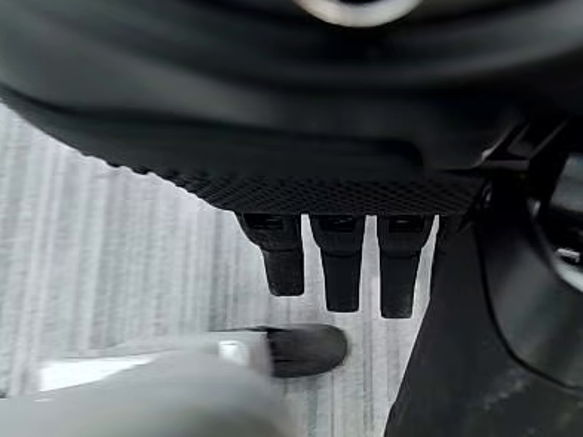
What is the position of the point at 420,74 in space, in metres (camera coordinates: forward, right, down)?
(0.055, 0.015, -0.017)

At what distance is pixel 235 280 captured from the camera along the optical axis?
635mm

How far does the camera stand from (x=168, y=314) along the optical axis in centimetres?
61.0

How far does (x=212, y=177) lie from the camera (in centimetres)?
8.4

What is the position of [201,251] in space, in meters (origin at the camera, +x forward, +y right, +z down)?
(0.648, -0.119, 0.047)

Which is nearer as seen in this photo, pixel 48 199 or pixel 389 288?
pixel 389 288

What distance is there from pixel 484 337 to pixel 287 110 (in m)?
0.041

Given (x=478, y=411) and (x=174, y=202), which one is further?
(x=174, y=202)

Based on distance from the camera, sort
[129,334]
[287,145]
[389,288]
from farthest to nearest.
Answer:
[129,334]
[389,288]
[287,145]

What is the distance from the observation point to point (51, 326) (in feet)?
1.953

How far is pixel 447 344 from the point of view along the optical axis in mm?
65

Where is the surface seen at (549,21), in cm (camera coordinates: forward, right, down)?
(4.5, 2.6, -2.0)

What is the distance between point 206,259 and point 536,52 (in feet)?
2.026

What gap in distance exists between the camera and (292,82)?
61 mm

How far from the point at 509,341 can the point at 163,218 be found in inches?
25.05

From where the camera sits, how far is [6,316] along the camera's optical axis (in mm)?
598

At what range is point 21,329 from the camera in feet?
1.945

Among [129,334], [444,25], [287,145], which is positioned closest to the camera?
[444,25]

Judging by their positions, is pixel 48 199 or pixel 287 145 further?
pixel 48 199

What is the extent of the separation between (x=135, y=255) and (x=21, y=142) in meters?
0.204

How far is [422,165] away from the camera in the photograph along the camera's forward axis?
67 millimetres

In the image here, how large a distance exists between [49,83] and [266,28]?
2.9 centimetres
